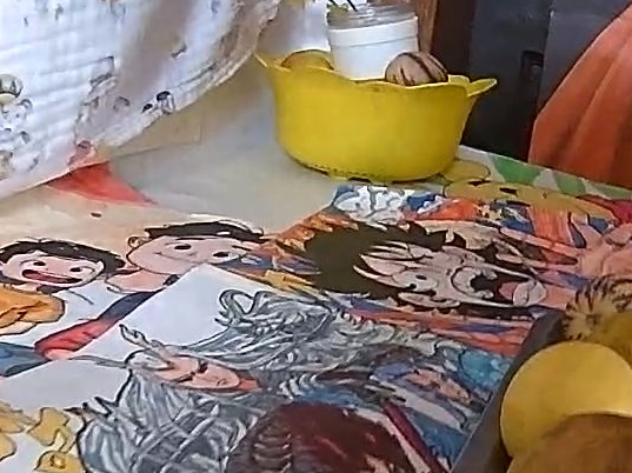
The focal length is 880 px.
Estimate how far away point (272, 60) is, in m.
0.792
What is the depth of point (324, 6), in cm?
80.9
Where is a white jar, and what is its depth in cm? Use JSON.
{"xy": [365, 38], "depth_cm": 71.9}
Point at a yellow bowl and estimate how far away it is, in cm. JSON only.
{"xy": [391, 133], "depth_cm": 73.0}
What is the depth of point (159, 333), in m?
0.407
